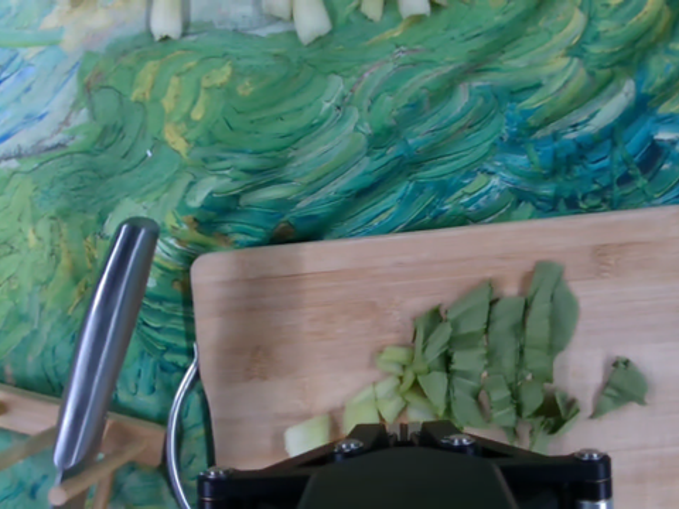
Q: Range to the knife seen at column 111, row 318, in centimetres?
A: About 30.8 cm from the camera.
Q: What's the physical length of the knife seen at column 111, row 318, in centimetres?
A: Somewhere around 13.2 cm.
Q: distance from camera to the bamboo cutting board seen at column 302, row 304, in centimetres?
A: That's 37.2 cm.
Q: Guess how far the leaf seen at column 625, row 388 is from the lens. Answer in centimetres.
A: 37.3 cm from the camera.
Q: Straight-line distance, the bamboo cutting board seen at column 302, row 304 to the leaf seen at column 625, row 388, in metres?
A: The distance is about 0.195 m.
